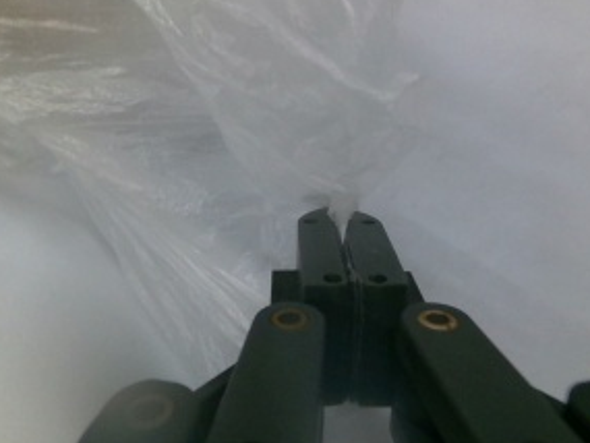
- Give the 3D distance separating the spot at [284, 230] and the spot at [352, 133]. Answer in millimeters. Digits only.
= 44
- Give the 3D distance separating the spot at [388, 373] and the spot at [127, 245]. Answer in millimeters. Digits only.
= 116
- Give the 3D distance separating the spot at [427, 323] and the spot at [334, 270]. Answer in millimeters. Digits only.
= 22
- delta depth the spot at [352, 133] vs the spot at [388, 373], in millimeters? Digits only.
= 85
- Which one is less deep in the scene, the spot at [334, 270] or the spot at [284, 230]?
= spot at [334, 270]
- Depth order question: does the spot at [427, 323] come after the spot at [127, 245] going away from the camera?
= No.
